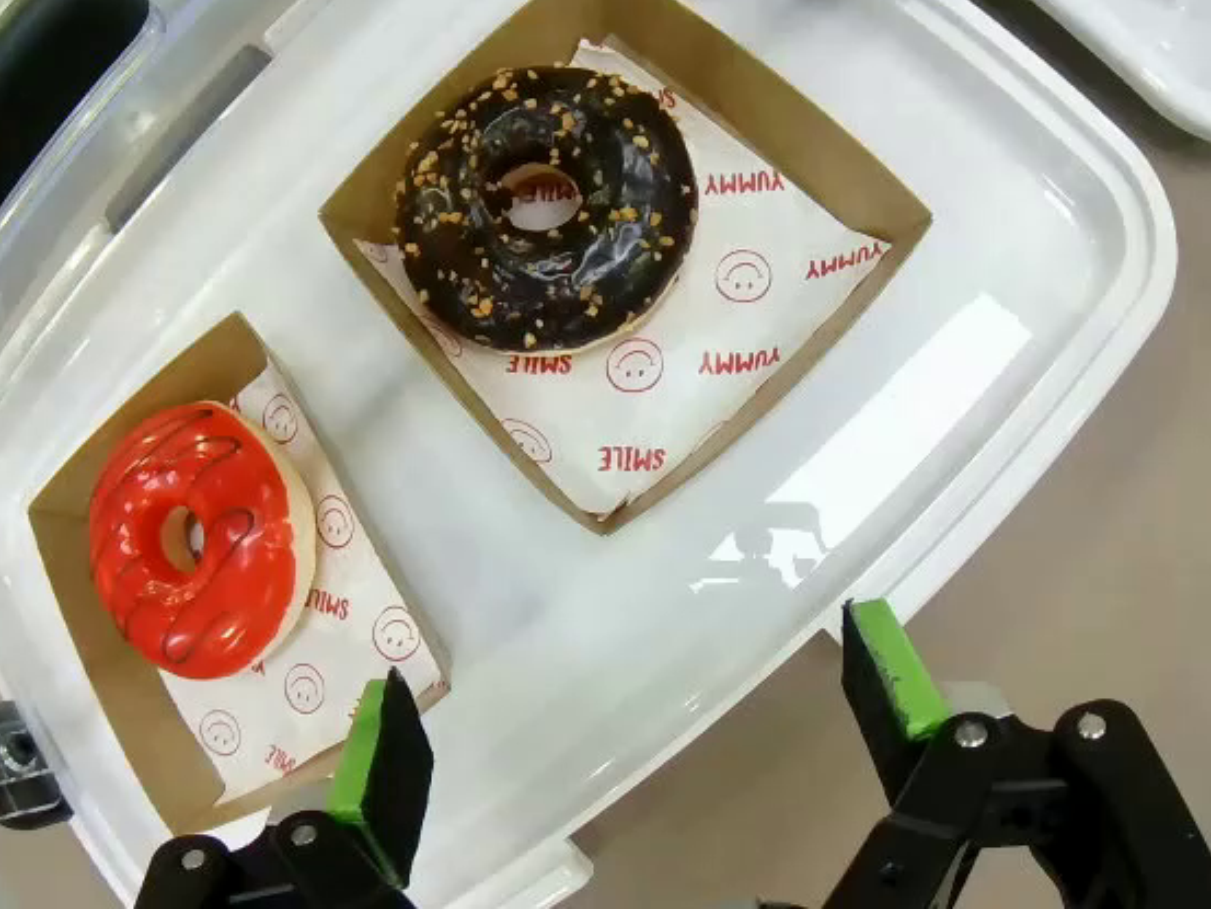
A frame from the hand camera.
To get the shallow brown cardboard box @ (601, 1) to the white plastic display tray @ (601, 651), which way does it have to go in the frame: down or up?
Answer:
Down
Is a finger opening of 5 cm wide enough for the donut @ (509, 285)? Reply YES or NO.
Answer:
NO
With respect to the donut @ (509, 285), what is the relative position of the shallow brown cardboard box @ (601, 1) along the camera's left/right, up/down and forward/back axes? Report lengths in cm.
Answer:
Right: 3.0 cm, up: 10.5 cm and forward: 2.3 cm
